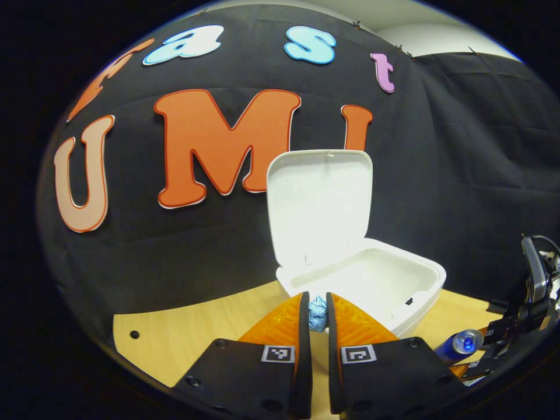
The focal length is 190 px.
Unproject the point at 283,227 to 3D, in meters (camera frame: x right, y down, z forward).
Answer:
(0.004, 0.029, 0.277)

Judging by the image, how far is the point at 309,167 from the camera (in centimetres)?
26.3

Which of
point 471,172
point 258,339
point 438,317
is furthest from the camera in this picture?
point 471,172

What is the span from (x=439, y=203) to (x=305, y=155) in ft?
2.70

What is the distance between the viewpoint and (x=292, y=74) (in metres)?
0.39

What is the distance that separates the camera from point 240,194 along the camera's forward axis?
47.1 cm

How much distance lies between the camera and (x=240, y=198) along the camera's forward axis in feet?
1.56

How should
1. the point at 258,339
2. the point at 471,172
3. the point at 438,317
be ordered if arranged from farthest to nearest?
the point at 471,172
the point at 438,317
the point at 258,339

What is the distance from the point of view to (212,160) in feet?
1.34

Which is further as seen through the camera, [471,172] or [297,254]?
[471,172]

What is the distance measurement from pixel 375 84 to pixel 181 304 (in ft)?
3.77

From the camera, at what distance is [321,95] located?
45.1cm

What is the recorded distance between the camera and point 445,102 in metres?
0.49

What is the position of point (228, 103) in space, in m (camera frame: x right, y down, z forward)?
(-0.136, -0.281, 0.364)

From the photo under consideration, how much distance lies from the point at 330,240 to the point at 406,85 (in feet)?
3.10

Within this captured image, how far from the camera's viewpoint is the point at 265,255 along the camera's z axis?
0.58 m

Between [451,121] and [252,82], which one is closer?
[252,82]

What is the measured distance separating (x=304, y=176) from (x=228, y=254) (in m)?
0.37

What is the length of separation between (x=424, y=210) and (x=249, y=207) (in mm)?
807

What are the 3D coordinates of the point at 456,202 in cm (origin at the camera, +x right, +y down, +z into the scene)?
(79.1, -5.0, 56.6)

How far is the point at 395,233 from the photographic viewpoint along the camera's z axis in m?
0.73

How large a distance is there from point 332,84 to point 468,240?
3.027 ft

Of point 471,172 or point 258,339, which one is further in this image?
point 471,172
